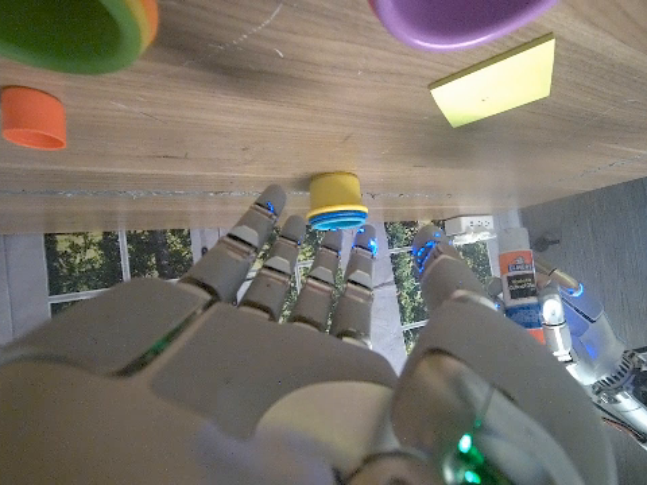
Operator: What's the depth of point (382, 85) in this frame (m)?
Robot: 0.215 m.
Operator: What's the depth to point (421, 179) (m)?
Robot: 0.456 m.
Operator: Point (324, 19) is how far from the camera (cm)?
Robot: 15.8 cm.
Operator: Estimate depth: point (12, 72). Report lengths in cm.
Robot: 18.5 cm.
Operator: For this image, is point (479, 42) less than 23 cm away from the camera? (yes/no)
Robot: Yes.
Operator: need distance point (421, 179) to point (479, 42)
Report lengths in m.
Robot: 0.367 m.
